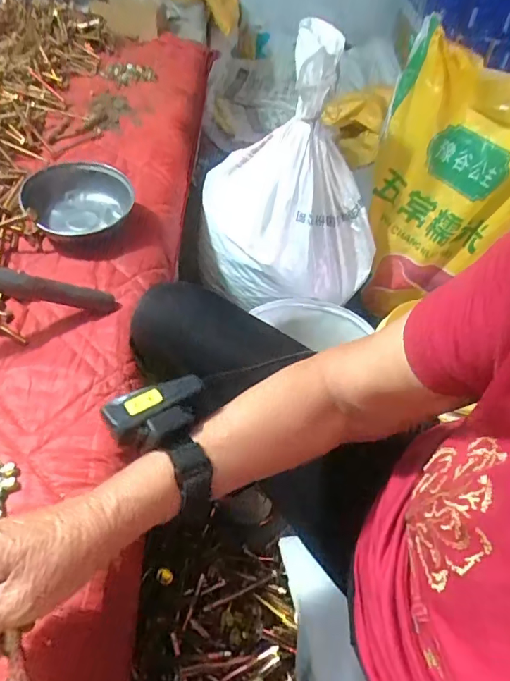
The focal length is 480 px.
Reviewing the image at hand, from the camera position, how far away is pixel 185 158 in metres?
0.861

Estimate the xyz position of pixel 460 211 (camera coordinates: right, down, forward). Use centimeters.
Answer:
(34.9, -21.9, 82.3)

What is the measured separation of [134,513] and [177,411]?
72 millimetres

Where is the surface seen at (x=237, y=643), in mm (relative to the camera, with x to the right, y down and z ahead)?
(-20, 353, 563)

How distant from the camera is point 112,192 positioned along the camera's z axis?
668mm

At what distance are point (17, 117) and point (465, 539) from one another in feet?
2.999

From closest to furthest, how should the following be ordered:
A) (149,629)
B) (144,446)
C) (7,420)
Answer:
(144,446), (7,420), (149,629)

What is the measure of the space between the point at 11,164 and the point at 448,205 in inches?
28.66

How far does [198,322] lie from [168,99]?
0.718m

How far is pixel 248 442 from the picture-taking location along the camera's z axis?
1.127 feet

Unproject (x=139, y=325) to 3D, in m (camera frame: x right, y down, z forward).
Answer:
(-0.121, -0.016, 0.506)

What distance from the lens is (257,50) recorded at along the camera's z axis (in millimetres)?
2221

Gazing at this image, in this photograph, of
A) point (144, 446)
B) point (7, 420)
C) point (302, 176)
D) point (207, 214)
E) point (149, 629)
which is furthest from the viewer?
point (207, 214)

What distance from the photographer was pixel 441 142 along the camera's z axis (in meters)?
0.840

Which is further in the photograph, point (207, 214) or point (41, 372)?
point (207, 214)

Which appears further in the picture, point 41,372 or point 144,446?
point 41,372

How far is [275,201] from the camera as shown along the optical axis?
77.2 centimetres

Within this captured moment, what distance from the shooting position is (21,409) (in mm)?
462

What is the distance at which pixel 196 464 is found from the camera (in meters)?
0.322

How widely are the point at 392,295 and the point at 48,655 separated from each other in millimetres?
787

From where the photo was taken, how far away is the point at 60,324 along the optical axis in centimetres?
53.0

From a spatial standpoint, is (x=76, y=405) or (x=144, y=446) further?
(x=76, y=405)
